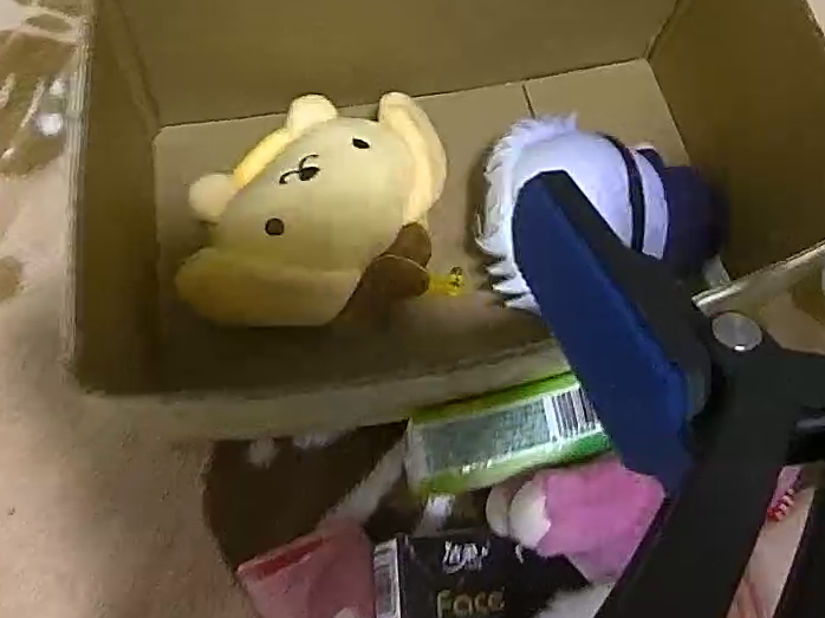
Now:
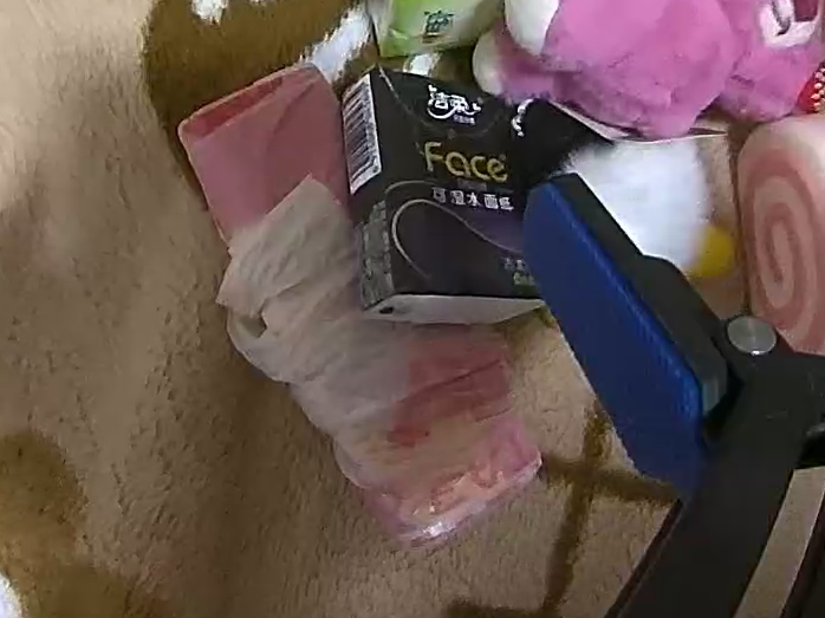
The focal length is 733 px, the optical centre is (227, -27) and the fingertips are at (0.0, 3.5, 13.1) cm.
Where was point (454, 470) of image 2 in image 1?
out of view
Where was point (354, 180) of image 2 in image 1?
out of view
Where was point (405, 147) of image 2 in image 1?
[422, 600]
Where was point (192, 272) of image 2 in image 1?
out of view
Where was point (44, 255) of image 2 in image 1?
out of view
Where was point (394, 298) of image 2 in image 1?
out of view
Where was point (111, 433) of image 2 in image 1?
out of view
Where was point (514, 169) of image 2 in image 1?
[511, 597]
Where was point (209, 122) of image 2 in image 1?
[264, 570]
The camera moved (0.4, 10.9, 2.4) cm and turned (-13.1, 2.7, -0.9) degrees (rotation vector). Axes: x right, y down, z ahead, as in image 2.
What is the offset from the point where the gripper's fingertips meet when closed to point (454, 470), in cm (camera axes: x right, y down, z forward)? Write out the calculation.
Match in image 1: out of view, so can't triangulate
Depth by eye ≈ 14.2 cm
Right of the camera ≈ 5.6 cm
Down from the camera ≈ 12.2 cm
Offset = (right, down, depth) − fingertips = (5.6, 12.2, 14.2) − (0.0, 3.5, 13.1) = (5.6, 8.7, 1.1) cm
Between the fingers? no
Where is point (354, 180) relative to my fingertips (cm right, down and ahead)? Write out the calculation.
Match in image 1: out of view, so can't triangulate
Depth by eye ≈ 17.9 cm
Right of the camera ≈ 3.2 cm
Down from the camera ≈ 5.3 cm
Offset = (right, down, depth) − fingertips = (3.2, 5.3, 17.9) − (0.0, 3.5, 13.1) = (3.2, 1.8, 4.8) cm
Between the fingers? no
